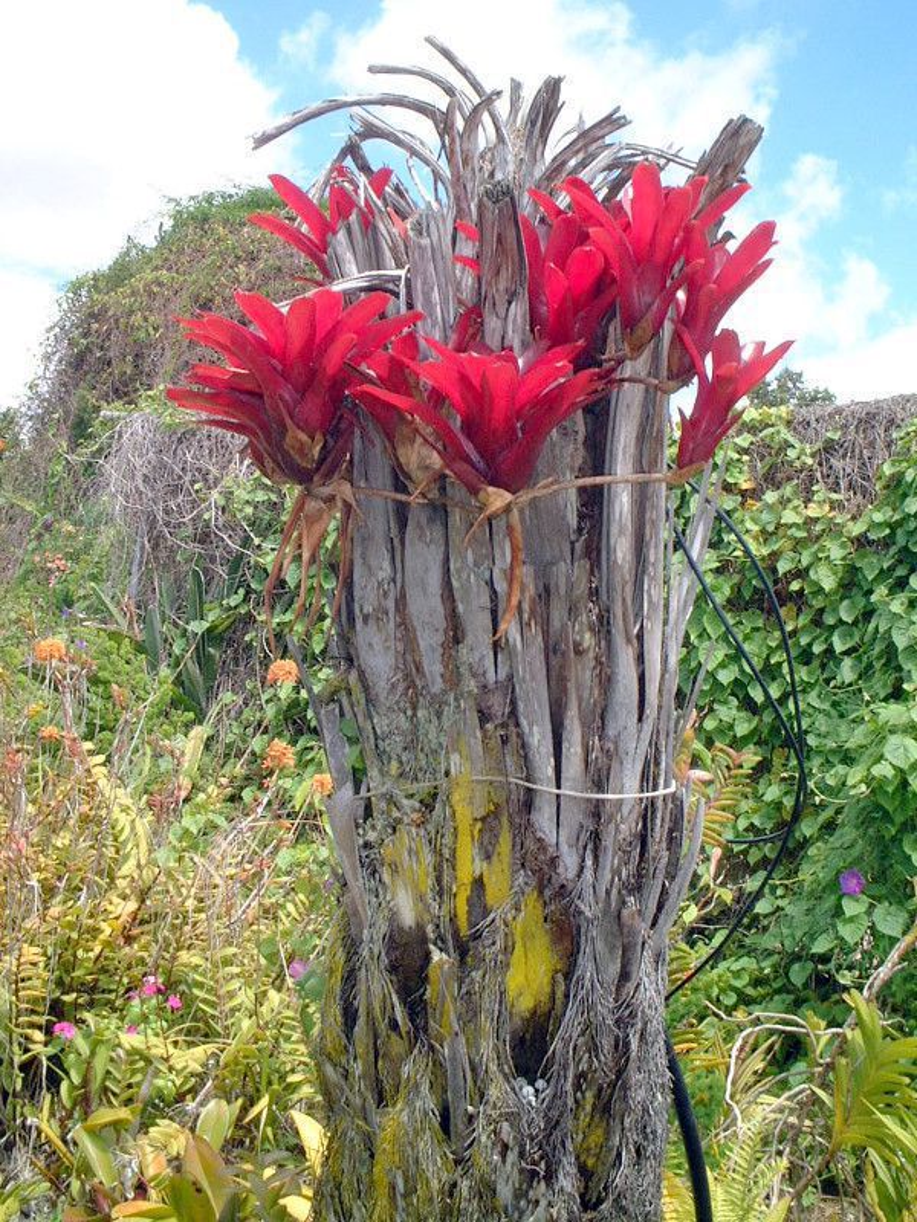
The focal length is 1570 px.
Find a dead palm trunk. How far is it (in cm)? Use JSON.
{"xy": [509, 761], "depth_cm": 212.3}
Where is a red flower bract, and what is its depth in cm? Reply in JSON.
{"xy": [491, 410], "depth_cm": 193.4}
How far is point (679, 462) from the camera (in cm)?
211.6
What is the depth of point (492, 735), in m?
2.120
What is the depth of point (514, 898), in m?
2.125
